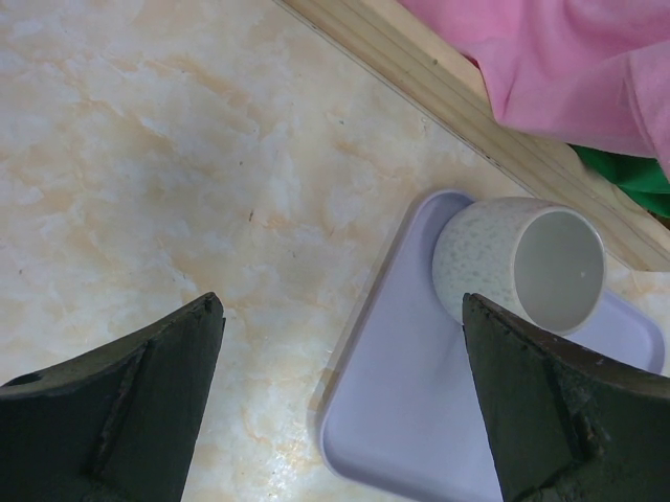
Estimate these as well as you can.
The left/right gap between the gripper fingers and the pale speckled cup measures 148 mm to the right.
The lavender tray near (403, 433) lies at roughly 301 mm from the camera.
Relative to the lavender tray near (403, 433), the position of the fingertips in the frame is higher.
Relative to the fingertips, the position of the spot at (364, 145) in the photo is higher.
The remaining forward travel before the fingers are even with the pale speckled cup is 99 mm.
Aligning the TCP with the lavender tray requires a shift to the right.
